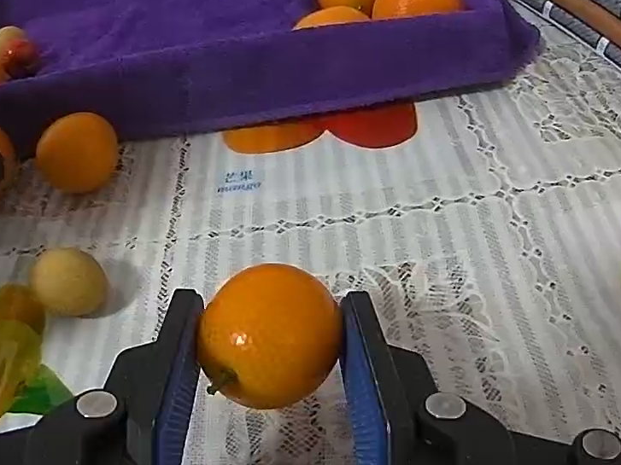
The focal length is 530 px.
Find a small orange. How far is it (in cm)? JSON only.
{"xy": [267, 337], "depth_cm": 10.0}
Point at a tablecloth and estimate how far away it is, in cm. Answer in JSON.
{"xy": [518, 276], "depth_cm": 15.0}
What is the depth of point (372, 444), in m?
0.075
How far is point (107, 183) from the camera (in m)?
0.217
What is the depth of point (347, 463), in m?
0.116
